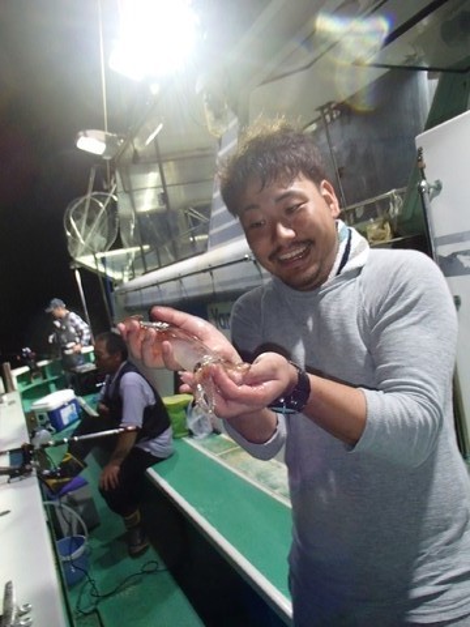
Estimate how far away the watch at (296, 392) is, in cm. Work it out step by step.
Endpoints: (300, 368), (279, 413)
Physical size: about 6.7 cm
Size in the image = sqrt((300 - 279)^2 + (413 - 368)^2) = 50 px
Focal length: about 510 px
Depth = focal length * physical size / size in the image = 510 * 6.7 / 50 = 68.3 cm
